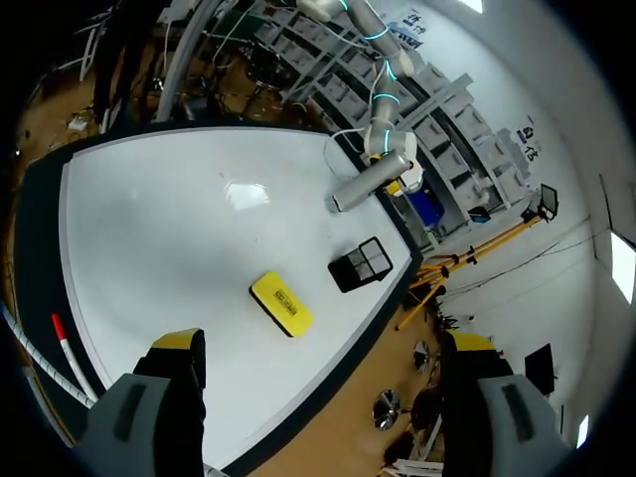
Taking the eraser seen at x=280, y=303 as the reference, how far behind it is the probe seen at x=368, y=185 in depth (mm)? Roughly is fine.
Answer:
101 millimetres.
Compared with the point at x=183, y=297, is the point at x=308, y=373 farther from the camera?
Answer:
Yes.
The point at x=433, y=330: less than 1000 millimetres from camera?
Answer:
No.
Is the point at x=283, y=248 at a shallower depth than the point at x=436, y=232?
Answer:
Yes.
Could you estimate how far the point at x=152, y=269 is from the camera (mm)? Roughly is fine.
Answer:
222 millimetres.
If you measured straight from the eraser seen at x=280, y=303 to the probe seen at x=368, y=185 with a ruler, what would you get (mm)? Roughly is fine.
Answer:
283 millimetres.
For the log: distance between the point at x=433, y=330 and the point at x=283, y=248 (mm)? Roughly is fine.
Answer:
2573 millimetres.
